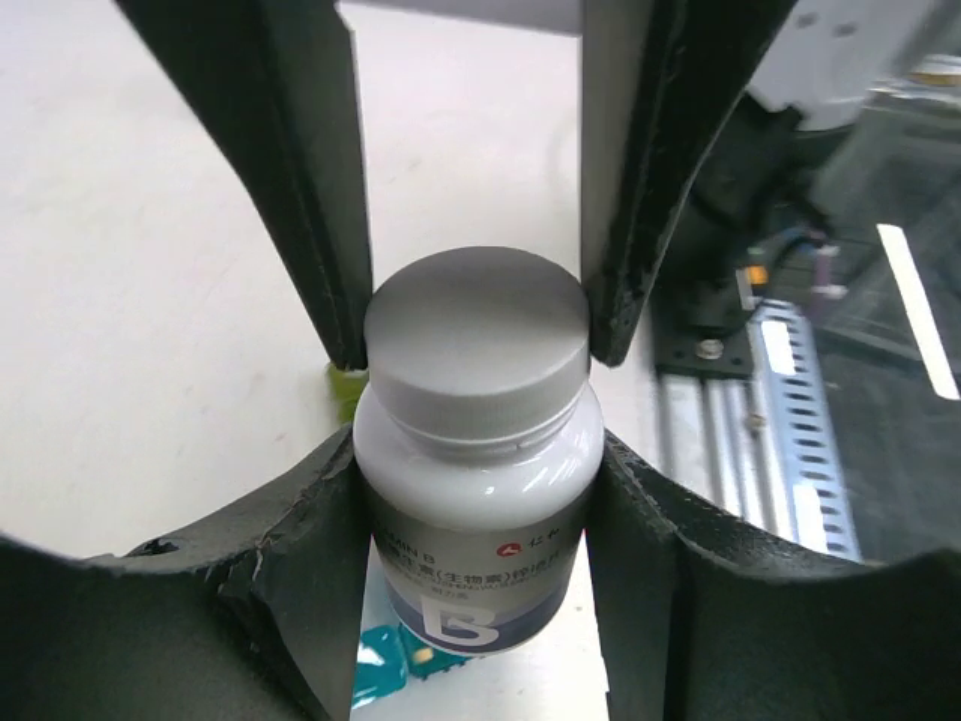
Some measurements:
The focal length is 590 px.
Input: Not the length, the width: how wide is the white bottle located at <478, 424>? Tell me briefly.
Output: The estimated width of the white bottle located at <478, 424> is 0.047m.
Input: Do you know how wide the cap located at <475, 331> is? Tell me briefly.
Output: The real width of the cap located at <475, 331> is roughly 0.036m.
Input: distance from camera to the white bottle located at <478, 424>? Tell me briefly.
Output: Along the camera's viewing axis, the white bottle located at <478, 424> is 0.094m out.
